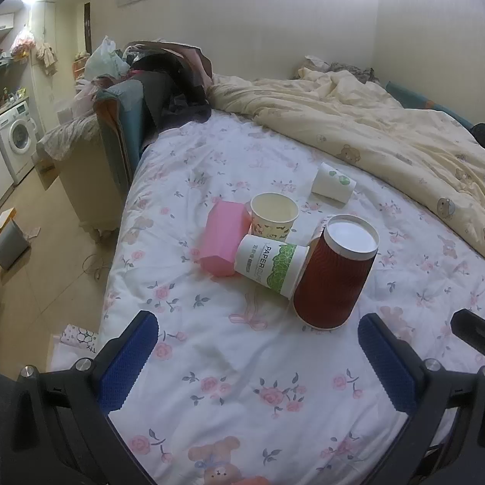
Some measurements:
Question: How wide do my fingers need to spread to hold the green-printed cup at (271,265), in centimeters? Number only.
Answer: 5.8

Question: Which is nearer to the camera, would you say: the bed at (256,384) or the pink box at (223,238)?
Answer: bed

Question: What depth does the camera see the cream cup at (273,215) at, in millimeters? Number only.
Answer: 326

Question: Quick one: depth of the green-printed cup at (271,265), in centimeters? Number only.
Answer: 27.8

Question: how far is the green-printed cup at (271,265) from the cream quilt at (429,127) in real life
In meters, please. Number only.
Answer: 0.933

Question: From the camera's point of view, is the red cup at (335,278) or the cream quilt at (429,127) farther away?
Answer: cream quilt

